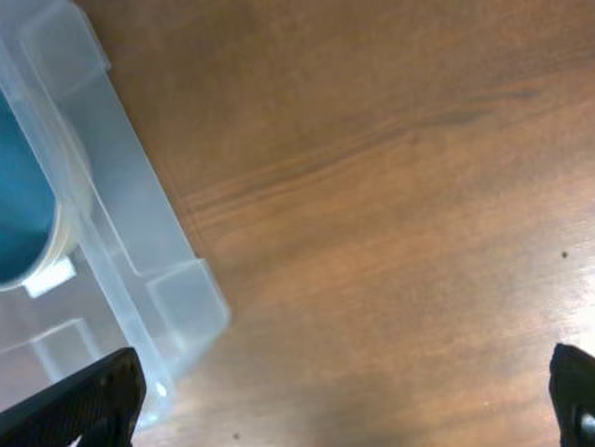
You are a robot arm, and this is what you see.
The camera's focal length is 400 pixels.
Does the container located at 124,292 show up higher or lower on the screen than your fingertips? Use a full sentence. In the picture, the container located at 124,292 appears higher than the fingertips.
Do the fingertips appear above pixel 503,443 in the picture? Yes.
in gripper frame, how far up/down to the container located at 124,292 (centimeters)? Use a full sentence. For the arm to point straight at the container located at 124,292, its up/down shift in gripper coordinates is 16.9cm down.
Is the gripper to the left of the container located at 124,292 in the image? no
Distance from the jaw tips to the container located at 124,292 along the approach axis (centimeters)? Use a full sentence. Projected onto the approach axis, the distance from the fingertips to the container located at 124,292 comes to 27.6cm.
